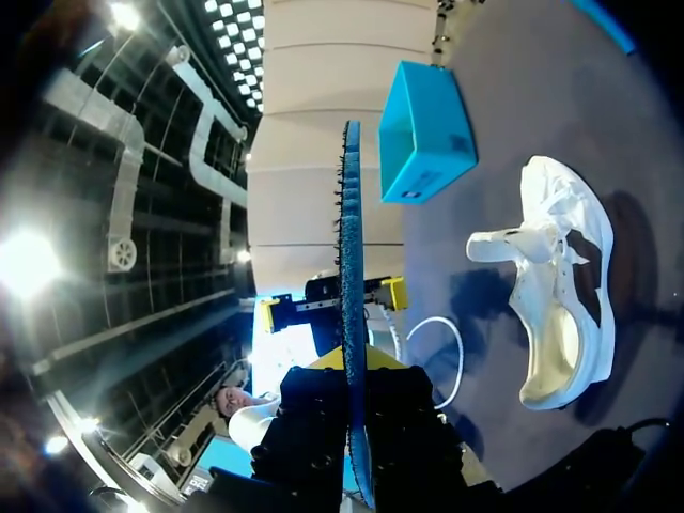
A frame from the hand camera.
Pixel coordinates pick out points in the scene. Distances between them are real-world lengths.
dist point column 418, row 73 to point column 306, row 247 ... 172.9 centimeters
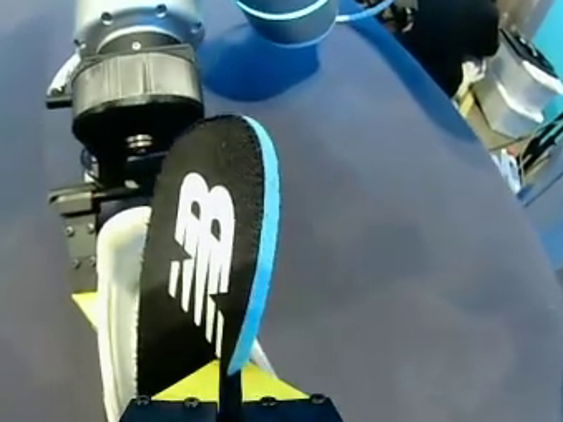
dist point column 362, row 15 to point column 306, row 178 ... 34.5 centimeters
